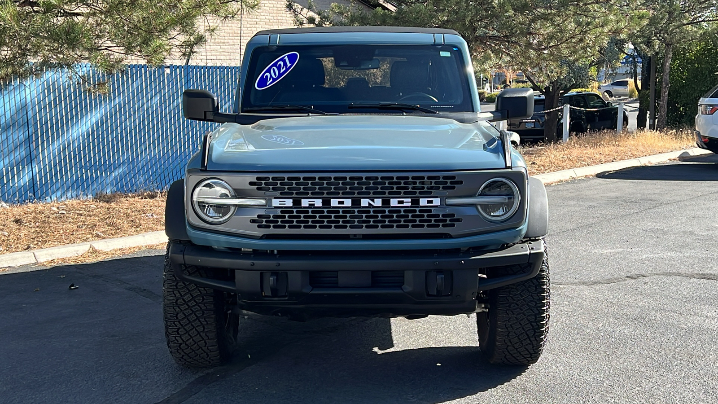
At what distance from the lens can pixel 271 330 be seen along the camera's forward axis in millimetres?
5078

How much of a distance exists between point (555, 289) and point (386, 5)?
1017 cm

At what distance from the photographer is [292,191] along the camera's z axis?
3588mm

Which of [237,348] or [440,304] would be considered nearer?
[440,304]

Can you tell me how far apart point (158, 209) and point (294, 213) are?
6235mm

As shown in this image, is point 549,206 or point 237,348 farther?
point 549,206

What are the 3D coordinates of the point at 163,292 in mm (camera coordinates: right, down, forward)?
(-1048, 482, 4008)

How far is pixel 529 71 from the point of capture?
15.0 m

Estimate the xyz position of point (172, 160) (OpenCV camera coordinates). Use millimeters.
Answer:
(-2923, -658, 11719)

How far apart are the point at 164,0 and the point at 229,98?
5.46 meters

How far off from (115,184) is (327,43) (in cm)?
660

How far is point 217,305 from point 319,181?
100cm

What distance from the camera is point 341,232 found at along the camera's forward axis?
3604mm

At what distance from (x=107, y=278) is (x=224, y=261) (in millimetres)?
3431

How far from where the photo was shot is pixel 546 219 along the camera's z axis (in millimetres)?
3906

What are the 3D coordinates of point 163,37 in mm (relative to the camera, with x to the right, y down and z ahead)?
(-1957, -1643, 7488)

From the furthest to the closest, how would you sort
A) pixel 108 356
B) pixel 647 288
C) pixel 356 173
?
pixel 647 288 → pixel 108 356 → pixel 356 173

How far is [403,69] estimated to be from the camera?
5.23m

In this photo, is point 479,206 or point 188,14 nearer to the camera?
point 479,206

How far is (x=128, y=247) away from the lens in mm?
7879

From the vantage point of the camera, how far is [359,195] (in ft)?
11.8

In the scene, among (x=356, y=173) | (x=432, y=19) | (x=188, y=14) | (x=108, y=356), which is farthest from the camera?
(x=432, y=19)

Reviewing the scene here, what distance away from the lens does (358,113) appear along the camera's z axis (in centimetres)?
493
